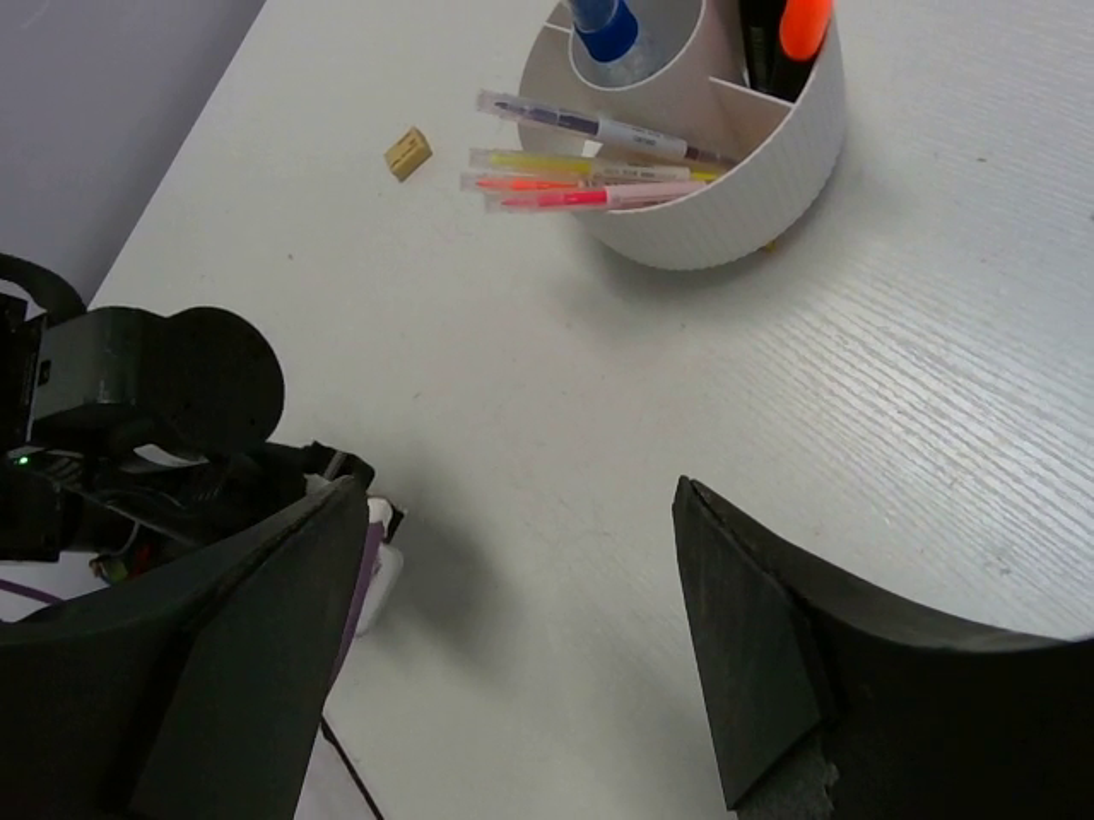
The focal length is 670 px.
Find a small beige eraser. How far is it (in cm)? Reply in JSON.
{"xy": [412, 149], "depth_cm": 49.1}
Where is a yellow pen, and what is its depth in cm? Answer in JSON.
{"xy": [496, 161], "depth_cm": 28.9}
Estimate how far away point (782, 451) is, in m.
0.331
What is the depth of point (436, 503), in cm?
43.1
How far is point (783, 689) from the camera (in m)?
0.082
